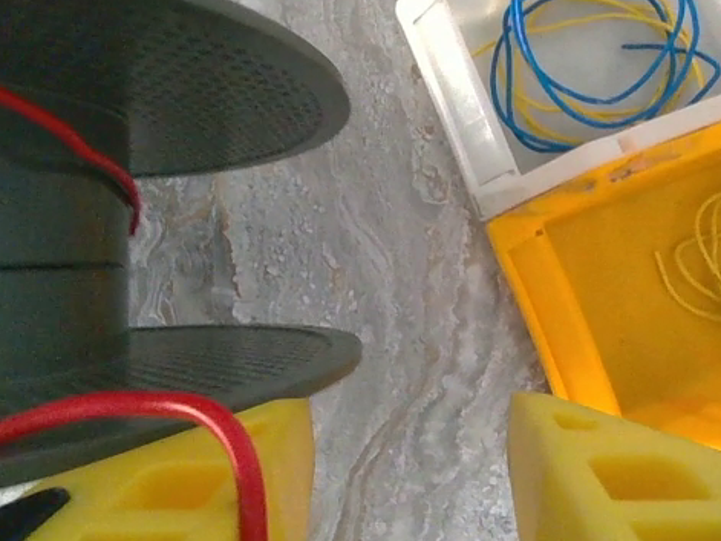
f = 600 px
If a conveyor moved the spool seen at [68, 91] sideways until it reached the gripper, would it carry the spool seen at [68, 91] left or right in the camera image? right
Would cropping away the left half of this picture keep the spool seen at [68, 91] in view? no
